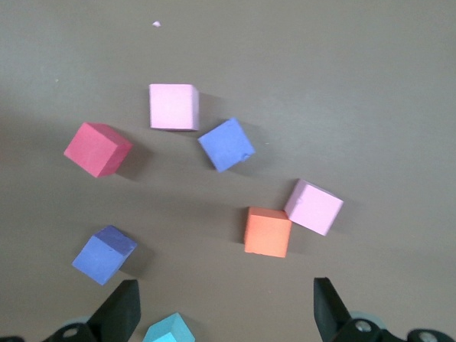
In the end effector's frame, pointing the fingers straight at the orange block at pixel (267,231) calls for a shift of 44 mm right and 58 mm down.
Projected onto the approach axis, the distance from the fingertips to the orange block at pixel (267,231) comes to 273 mm.
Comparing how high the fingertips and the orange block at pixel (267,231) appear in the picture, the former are lower.
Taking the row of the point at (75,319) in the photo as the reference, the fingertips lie above it.
